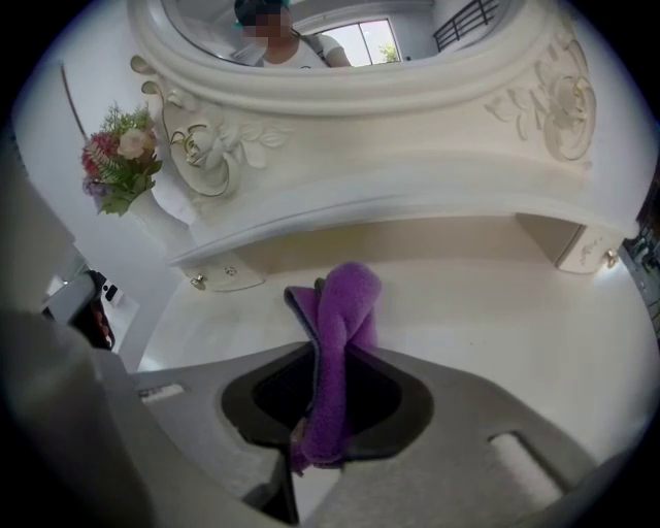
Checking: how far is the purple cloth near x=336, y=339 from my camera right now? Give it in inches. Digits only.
3.7
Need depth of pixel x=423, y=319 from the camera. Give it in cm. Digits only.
12.0
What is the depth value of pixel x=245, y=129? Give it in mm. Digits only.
143
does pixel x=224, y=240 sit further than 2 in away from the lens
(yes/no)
yes
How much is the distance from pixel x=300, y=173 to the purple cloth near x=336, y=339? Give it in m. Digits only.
0.197
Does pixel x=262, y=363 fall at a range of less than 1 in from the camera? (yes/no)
no
